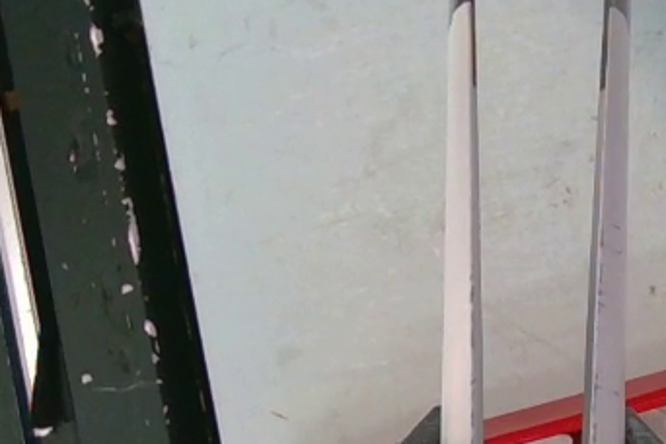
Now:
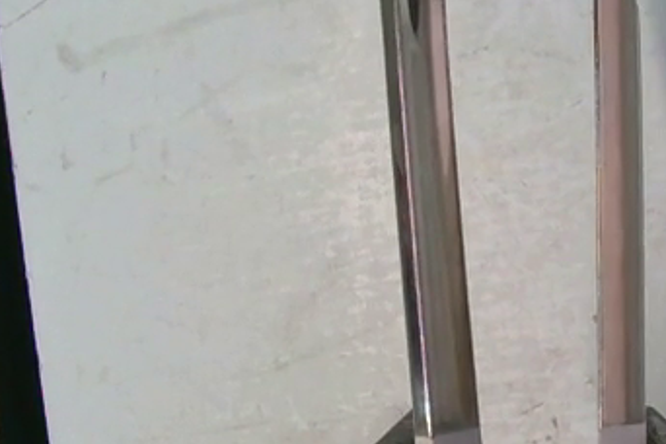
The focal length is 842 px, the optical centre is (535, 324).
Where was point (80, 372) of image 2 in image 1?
[210, 196]
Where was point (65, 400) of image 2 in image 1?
[198, 218]
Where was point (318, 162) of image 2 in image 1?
[391, 29]
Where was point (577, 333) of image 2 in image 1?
[580, 129]
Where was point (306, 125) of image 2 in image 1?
[381, 4]
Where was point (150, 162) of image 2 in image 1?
[262, 38]
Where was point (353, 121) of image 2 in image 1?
out of view
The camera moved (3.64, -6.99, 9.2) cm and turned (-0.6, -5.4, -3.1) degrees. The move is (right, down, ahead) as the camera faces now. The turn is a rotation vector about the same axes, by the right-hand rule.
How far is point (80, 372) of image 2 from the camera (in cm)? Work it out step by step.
Match in image 1: (210, 196)
Lens distortion: small
Corrected for the turn = (210, 196) rotated by (0.6, 5.4, 3.1) degrees = (305, 176)
Parallax in x = 305 - 80 = 225 px
Pixels from centre = 305 - 535 = -230 px
Depth = (focal length * move right - pixels from centre * move ahead) / parallax = (842 * 3.64 - (-230) * 9.2) / 225 = (3064.88 - (-2116)) / 225 = 5180.88 / 225 = 23.0 cm
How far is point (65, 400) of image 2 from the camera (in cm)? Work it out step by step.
Match in image 1: (198, 218)
Lens distortion: small
Corrected for the turn = (198, 218) rotated by (0.6, 5.4, 3.1) degrees = (293, 197)
Parallax in x = 293 - 65 = 228 px
Pixels from centre = 293 - 535 = -242 px
Depth = (focal length * move right - pixels from centre * move ahead) / parallax = (842 * 3.64 - (-242) * 9.2) / 228 = (3064.88 - (-2226.4)) / 228 = 5291.28 / 228 = 23.2 cm
